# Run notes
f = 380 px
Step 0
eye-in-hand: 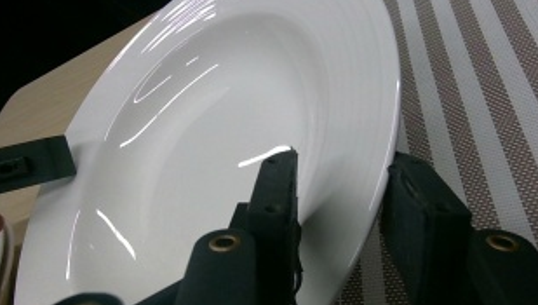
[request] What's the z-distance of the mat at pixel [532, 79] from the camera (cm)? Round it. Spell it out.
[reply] Nineteen centimetres
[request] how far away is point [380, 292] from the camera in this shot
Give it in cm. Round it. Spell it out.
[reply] Eighteen centimetres
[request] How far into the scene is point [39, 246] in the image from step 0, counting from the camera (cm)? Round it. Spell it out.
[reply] Twenty centimetres
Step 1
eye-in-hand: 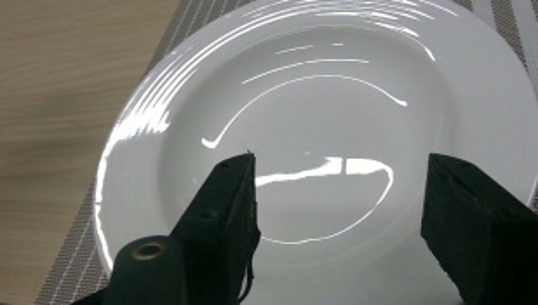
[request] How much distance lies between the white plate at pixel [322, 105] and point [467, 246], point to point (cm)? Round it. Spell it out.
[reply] Sixteen centimetres
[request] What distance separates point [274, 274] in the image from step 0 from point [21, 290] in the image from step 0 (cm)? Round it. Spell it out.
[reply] Seventeen centimetres
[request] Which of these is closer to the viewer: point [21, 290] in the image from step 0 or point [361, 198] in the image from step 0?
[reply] Point [361, 198] in the image from step 0
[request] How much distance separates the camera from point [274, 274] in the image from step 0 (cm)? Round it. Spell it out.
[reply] Seven centimetres
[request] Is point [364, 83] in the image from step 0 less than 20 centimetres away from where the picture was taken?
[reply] Yes
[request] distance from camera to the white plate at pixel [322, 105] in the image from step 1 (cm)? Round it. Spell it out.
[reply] Twenty-three centimetres
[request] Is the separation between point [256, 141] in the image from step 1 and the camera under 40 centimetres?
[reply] Yes
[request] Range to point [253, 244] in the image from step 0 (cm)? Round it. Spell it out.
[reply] Seven centimetres
